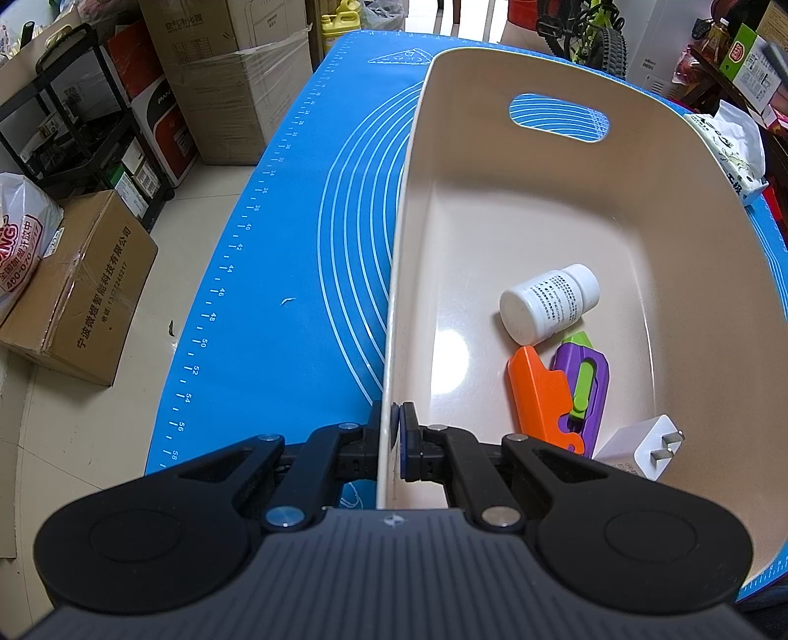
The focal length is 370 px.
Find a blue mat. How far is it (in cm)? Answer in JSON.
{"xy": [295, 256], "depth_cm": 25.2}
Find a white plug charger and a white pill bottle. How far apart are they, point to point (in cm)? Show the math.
White plug charger: at (640, 445), depth ≈ 15.4 cm
White pill bottle: at (549, 303), depth ≈ 19.7 cm
Difference across the image ≈ 8.6 cm
Depth difference = 19.7 − 15.4 = 4.3 cm
Straight-line distance = √(difference across the image² + depth difference²) = √(8.6² + 4.3²) = 9.6 cm
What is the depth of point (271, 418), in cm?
20.5
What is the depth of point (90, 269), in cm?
56.2
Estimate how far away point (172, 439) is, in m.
0.20
